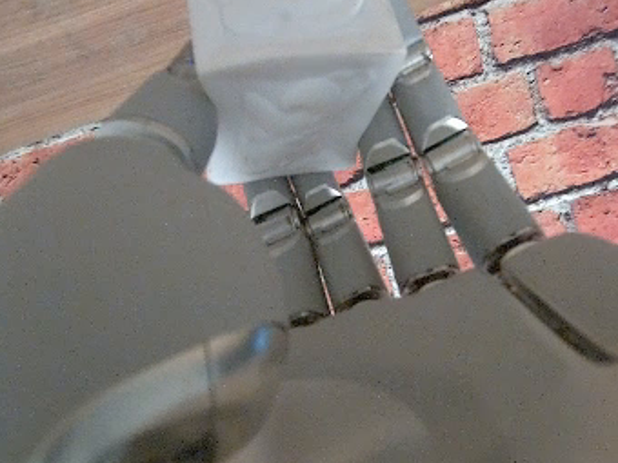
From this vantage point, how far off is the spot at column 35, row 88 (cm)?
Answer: roughly 34.4 cm
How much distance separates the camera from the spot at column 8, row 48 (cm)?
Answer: roughly 28.1 cm
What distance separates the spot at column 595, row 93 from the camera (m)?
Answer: roughly 0.414 m
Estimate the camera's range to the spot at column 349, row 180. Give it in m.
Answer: roughly 0.438 m
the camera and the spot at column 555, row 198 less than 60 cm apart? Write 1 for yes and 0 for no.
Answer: 1
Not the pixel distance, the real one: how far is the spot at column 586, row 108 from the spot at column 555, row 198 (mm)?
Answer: roughly 94 mm
